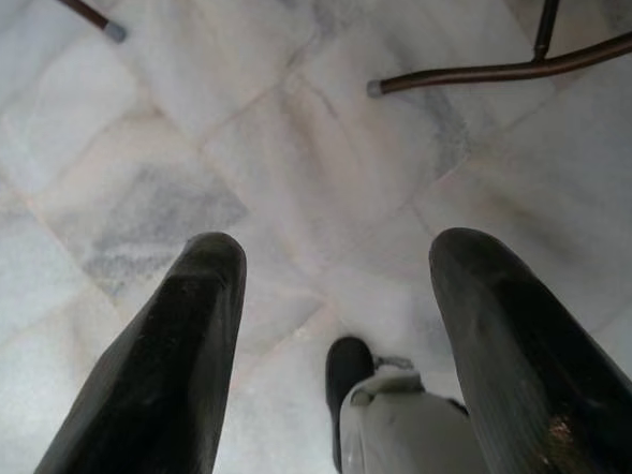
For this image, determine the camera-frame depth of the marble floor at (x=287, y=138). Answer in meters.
About 0.696 m.
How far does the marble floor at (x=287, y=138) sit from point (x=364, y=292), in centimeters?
About 26.9 cm.
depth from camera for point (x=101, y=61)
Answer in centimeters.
About 71.1 cm.
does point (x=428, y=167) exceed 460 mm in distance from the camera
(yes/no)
Yes.
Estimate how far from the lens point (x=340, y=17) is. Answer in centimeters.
About 72.2 cm.
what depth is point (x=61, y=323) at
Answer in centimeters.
About 66.9 cm.
